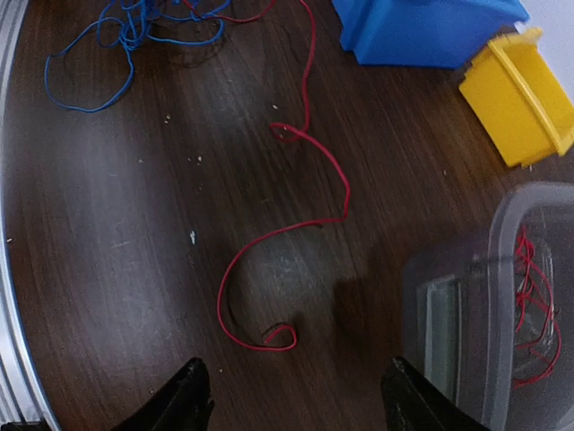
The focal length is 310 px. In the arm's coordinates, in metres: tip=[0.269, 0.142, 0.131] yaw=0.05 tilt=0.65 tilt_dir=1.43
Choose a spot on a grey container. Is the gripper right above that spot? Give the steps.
Grey container: at (459, 301)
Spot straight below the gripper: (271, 327)
Offset right in the image ≈ 0.081 m
Offset up in the image ≈ 0.019 m
Image right, in the arm's axes = (cos(yaw), sin(yaw)) = (cos(0.05), sin(0.05)) = (0.999, 0.050)
Image up, in the arm's axes = (-sin(yaw), cos(yaw)) = (-0.050, 0.999)
Move = offset right × image right + offset up × image up = 0.081 × (0.999, 0.050) + 0.019 × (-0.050, 0.999) = (0.080, 0.023) m
Goal = tip + move = (0.269, 0.142) + (0.080, 0.023) = (0.349, 0.165) m
Distance to move = √(0.080² + 0.023²) = 0.083 m
Lined up (within 0.02 m)? 0.083 ≥ 0.02, so no
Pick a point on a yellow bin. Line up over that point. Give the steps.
Yellow bin: at (517, 98)
Spot straight below the gripper: (271, 327)
Offset right in the image ≈ 0.215 m
Offset up in the image ≈ 0.179 m
Image right, in the arm's axes = (cos(yaw), sin(yaw)) = (cos(0.05), sin(0.05)) = (0.999, 0.050)
Image up, in the arm's axes = (-sin(yaw), cos(yaw)) = (-0.050, 0.999)
Move = offset right × image right + offset up × image up = 0.215 × (0.999, 0.050) + 0.179 × (-0.050, 0.999) = (0.206, 0.190) m
Goal = tip + move = (0.269, 0.142) + (0.206, 0.190) = (0.475, 0.332) m
Distance to move = √(0.206² + 0.190²) = 0.280 m
Lined up before moving (within 0.02 m)? 0.280 ≥ 0.02, so no
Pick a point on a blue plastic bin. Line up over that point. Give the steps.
Blue plastic bin: at (433, 33)
Spot straight below the gripper: (271, 327)
Offset right in the image ≈ 0.137 m
Offset up in the image ≈ 0.235 m
Image right, in the arm's axes = (cos(yaw), sin(yaw)) = (cos(0.05), sin(0.05)) = (0.999, 0.050)
Image up, in the arm's axes = (-sin(yaw), cos(yaw)) = (-0.050, 0.999)
Move = offset right × image right + offset up × image up = 0.137 × (0.999, 0.050) + 0.235 × (-0.050, 0.999) = (0.125, 0.242) m
Goal = tip + move = (0.269, 0.142) + (0.125, 0.242) = (0.394, 0.384) m
Distance to move = √(0.125² + 0.242²) = 0.272 m
Lined up before moving (within 0.02 m)? 0.272 ≥ 0.02, so no
